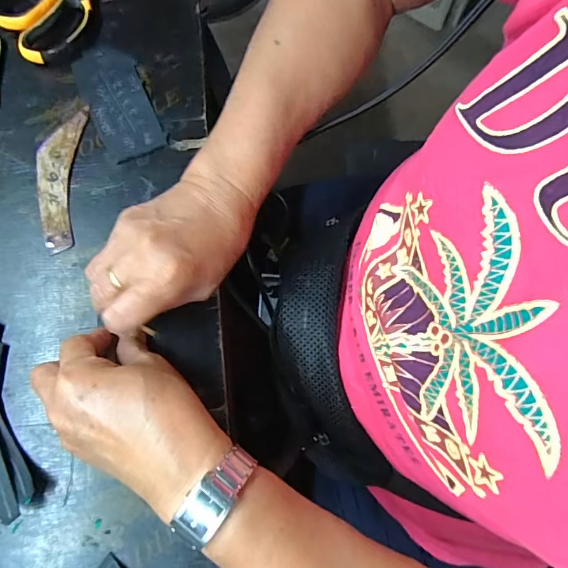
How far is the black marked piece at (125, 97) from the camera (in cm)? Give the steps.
Opposite edges: (94, 48), (141, 157)
Real span ≈ 10.3 cm
Apparent span = √((141 − 94)² + (157 − 48)²) = 119 px
Focal length ≈ 430 px
Depth = focal length × real span / apparent span = 430 × 10.3 / 119 = 37.2 cm
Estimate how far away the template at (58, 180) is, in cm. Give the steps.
Opposite edges: (75, 112), (58, 254)
Real span ≈ 11.7 cm
Apparent span = √((75 − 58)² + (254 − 112)²) = 143 px
Depth = focal length × real span / apparent span = 430 × 11.7 / 143 = 35.2 cm
